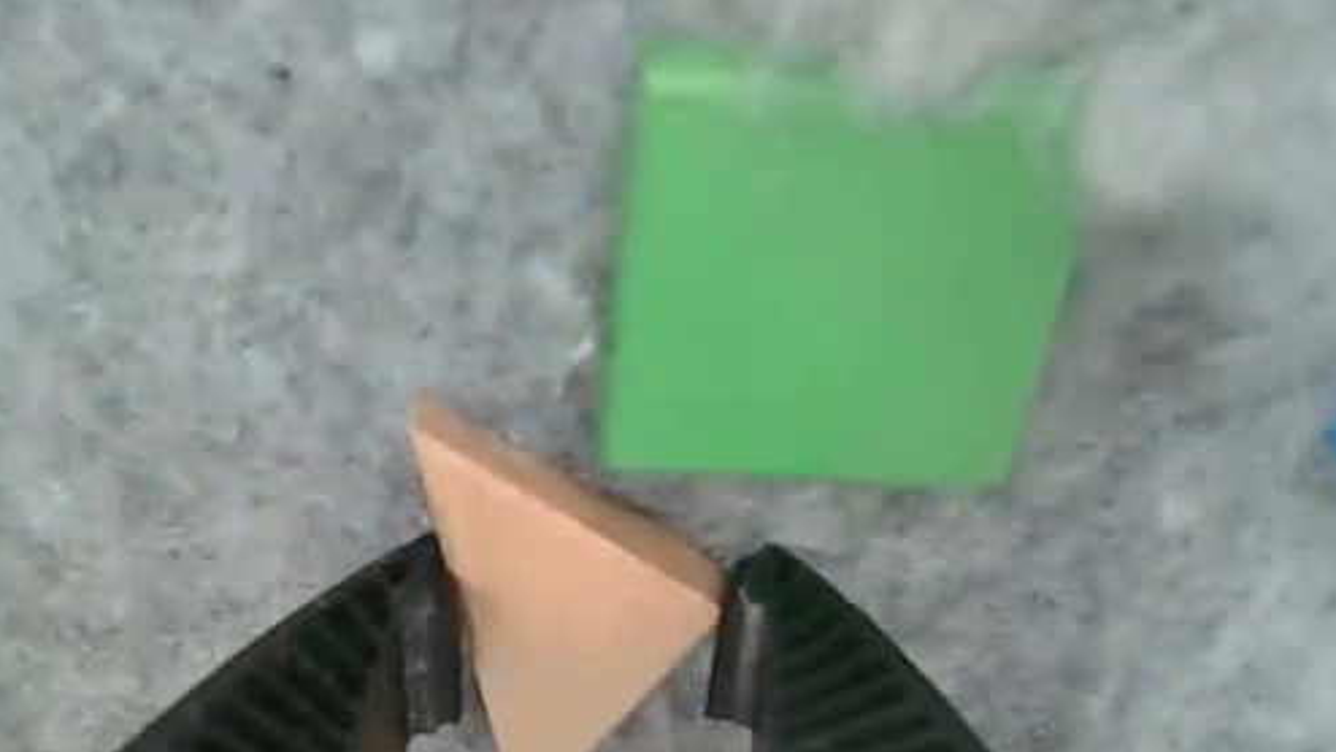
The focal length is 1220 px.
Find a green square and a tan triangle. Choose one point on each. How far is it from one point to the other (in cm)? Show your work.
Green square: pixel (845, 266), depth ≈ 9.7 cm
Tan triangle: pixel (585, 596), depth ≈ 11.1 cm
Difference across the image ≈ 3.5 cm
Depth difference = 11.1 - 9.7 = 1.4 cm
Straight-line distance = √(difference across the image² + depth difference²) = √(3.5² + 1.4²) = 3.8 cm
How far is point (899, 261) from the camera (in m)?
0.097
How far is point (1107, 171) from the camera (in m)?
0.102
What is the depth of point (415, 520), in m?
0.117
